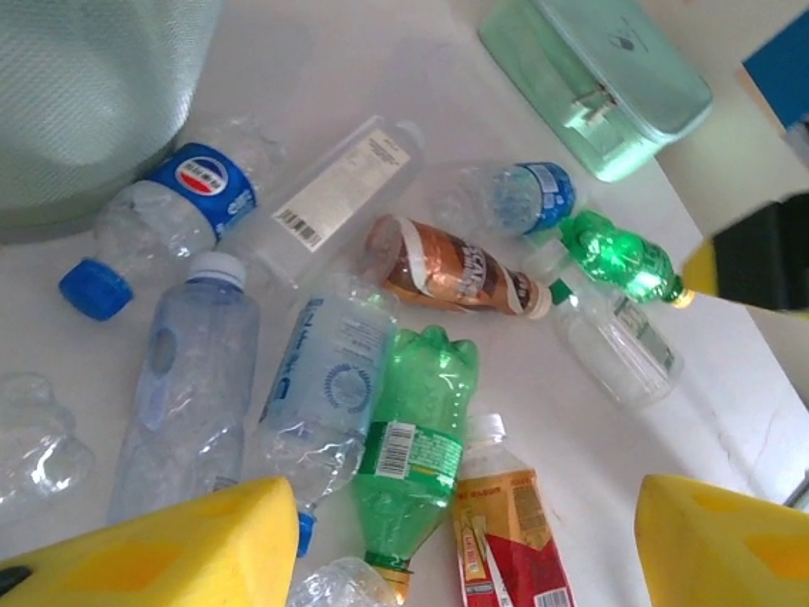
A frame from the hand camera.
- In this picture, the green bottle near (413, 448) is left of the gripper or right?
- Left.
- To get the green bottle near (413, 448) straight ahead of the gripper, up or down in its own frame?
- Down.
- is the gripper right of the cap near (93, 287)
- Yes.
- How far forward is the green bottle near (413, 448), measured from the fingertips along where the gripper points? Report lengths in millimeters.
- About 179 mm.
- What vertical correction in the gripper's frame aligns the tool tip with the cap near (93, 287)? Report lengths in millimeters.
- 48 mm down.
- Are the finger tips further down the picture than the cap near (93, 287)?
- Yes.
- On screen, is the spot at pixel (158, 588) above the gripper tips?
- No.
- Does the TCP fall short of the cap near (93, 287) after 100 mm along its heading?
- Yes.
